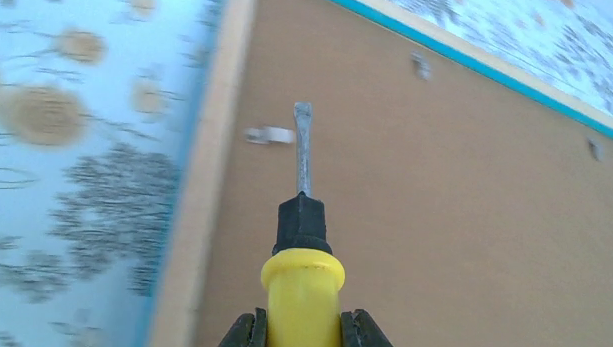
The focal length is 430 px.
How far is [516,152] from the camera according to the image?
0.300m

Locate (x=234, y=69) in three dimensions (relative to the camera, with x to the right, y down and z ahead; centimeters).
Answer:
(-3.4, -4.8, 20.1)

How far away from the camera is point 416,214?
0.769ft

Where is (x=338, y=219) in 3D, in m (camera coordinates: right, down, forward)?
(0.015, 0.022, 0.209)

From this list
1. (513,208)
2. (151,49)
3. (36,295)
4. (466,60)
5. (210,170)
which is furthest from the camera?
(466,60)

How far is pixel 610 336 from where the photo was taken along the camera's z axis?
0.269 meters

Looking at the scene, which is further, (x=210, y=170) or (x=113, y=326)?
(x=210, y=170)

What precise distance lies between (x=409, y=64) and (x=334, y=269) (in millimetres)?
218

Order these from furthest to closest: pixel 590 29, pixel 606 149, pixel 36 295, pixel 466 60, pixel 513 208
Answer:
pixel 590 29, pixel 606 149, pixel 466 60, pixel 513 208, pixel 36 295

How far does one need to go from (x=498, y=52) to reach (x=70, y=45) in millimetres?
322

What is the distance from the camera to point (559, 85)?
394mm

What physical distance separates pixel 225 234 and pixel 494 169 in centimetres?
18.6

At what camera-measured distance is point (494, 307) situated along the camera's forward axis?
0.234m

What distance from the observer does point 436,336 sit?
8.30 inches

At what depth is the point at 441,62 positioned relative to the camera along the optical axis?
0.986 feet

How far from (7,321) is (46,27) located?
0.410 ft

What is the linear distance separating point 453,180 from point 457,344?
0.092m

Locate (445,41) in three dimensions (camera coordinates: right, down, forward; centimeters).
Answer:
(9.6, -9.1, 30.3)

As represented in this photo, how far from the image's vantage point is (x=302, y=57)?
0.783 ft

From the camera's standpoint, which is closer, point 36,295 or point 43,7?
point 36,295

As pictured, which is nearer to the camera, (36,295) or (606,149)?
(36,295)

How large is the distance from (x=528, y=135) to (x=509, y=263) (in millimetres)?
111

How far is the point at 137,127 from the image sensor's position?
0.621 ft
